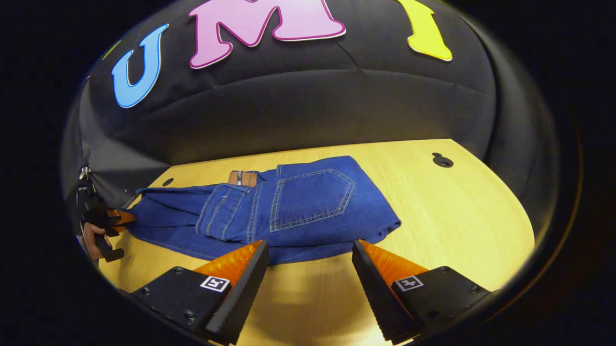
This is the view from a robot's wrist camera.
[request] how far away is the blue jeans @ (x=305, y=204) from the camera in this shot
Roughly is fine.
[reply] 9 inches
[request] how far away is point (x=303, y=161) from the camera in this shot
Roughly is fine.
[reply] 16 inches
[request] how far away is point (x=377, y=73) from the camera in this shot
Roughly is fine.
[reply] 11 inches
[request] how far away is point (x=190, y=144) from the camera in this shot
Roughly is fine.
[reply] 17 inches
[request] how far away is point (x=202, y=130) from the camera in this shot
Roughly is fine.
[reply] 16 inches
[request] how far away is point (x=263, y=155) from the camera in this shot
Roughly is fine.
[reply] 18 inches
